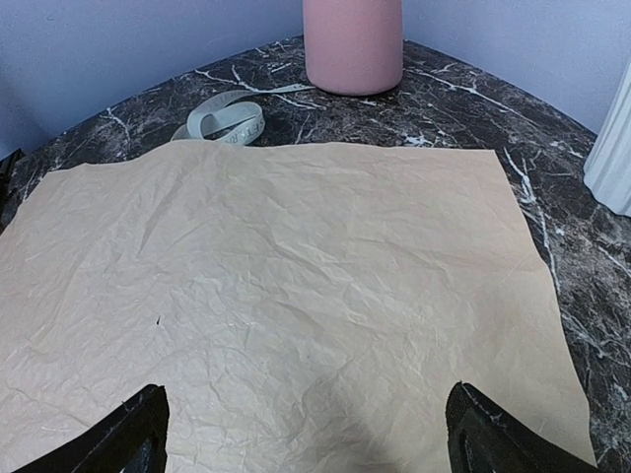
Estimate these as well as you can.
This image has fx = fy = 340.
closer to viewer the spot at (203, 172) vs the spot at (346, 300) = spot at (346, 300)
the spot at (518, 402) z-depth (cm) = 15.0
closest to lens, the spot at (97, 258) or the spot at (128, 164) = spot at (97, 258)
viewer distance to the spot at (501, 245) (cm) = 22.2
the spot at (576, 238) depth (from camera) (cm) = 21.8
